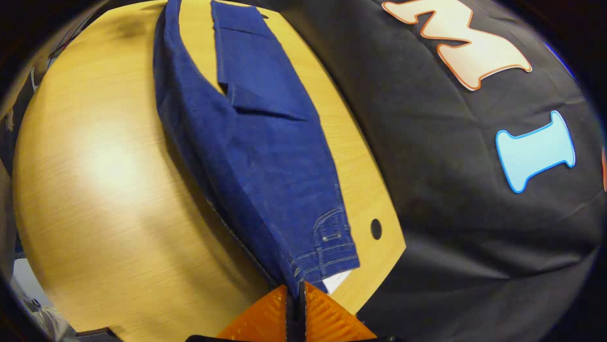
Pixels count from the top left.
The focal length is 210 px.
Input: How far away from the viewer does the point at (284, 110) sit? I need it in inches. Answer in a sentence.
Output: From the viewpoint of this photo, the point at (284, 110) is 15.0 inches away.
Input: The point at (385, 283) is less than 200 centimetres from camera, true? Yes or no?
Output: Yes
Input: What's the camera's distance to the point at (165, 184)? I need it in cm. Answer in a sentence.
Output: The distance between the lens and the point at (165, 184) is 20.9 centimetres.
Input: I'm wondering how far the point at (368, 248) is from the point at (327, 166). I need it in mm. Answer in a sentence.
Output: The Euclidean distance from the point at (327, 166) to the point at (368, 248) measures 235 millimetres.
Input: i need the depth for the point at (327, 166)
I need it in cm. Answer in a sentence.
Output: Measured from the camera, the point at (327, 166) is 41.7 centimetres away.
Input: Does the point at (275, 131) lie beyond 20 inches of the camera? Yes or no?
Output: No
